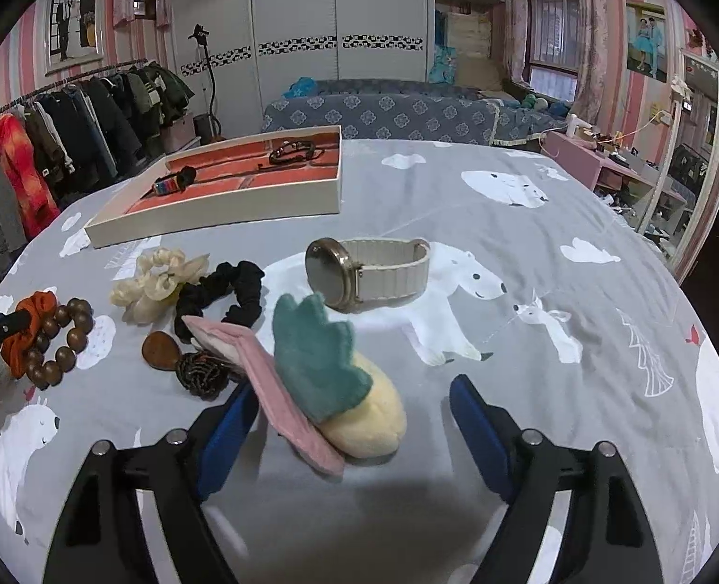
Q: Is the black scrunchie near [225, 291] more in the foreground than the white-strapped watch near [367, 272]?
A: nope
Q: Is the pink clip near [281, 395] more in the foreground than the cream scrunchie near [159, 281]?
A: yep
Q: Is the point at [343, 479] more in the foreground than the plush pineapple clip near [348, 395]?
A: nope
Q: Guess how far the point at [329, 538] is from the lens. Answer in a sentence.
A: Along the camera's viewing axis, the point at [329, 538] is 8.6 centimeters out.
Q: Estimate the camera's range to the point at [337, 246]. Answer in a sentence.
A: Measured from the camera, the point at [337, 246] is 16.6 centimeters away.
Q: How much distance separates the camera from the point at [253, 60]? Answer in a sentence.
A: Seen from the camera, the point at [253, 60] lies at a depth of 238.2 centimeters.
